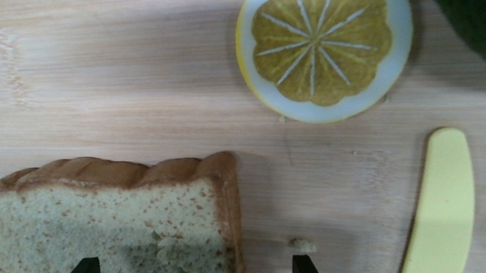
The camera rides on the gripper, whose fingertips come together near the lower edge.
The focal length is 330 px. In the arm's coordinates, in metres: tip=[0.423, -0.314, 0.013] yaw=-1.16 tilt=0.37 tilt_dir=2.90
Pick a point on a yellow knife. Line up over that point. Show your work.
Yellow knife: pixel (440, 238)
Where the gripper would land: (197, 260)
Offset right in the picture ≈ 0.104 m
Offset up in the picture ≈ 0.030 m
Picture right, in the arm's axes = (cos(yaw), sin(yaw)) = (cos(-1.16), sin(-1.16)) = (0.399, -0.917)
Picture up, in the arm's axes = (-sin(yaw), cos(yaw)) = (0.917, 0.399)
Move = offset right × picture right + offset up × picture up = 0.104 × (0.399, -0.917) + 0.030 × (0.917, 0.399) = (0.069, -0.083) m
Goal = tip + move = (0.423, -0.314) + (0.069, -0.083) = (0.492, -0.397) m
Distance to move = √(0.069² + (-0.083)²) = 0.108 m
Lined up before moving (within 0.02 m)? 0.108 ≥ 0.02, so no
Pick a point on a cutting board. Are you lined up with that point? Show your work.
Cutting board: pixel (109, 65)
Where the gripper would land: (197, 260)
Offset right in the picture ≈ -0.036 m
Offset up in the picture ≈ 0.095 m
Picture right, in the arm's axes = (cos(yaw), sin(yaw)) = (cos(-1.16), sin(-1.16)) = (0.399, -0.917)
Picture up, in the arm's axes = (-sin(yaw), cos(yaw)) = (0.917, 0.399)
Move = offset right × picture right + offset up × picture up = -0.036 × (0.399, -0.917) + 0.095 × (0.917, 0.399) = (0.073, 0.071) m
Goal = tip + move = (0.423, -0.314) + (0.073, 0.071) = (0.496, -0.243) m
Distance to move = √(0.073² + 0.071²) = 0.102 m
Lined up (within 0.02 m)? 0.102 ≥ 0.02, so no
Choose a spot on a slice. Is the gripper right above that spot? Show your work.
Slice: pixel (160, 224)
Where the gripper would land: (197, 260)
Offset right in the picture ≈ -0.012 m
Offset up in the picture ≈ 0.030 m
Picture right, in the arm's axes = (cos(yaw), sin(yaw)) = (cos(-1.16), sin(-1.16)) = (0.399, -0.917)
Picture up, in the arm's axes = (-sin(yaw), cos(yaw)) = (0.917, 0.399)
Move = offset right × picture right + offset up × picture up = -0.012 × (0.399, -0.917) + 0.030 × (0.917, 0.399) = (0.023, 0.023) m
Goal = tip + move = (0.423, -0.314) + (0.023, 0.023) = (0.446, -0.291) m
Distance to move = √(0.023² + 0.023²) = 0.033 m
Lined up (within 0.02 m)? 0.033 ≥ 0.02, so no
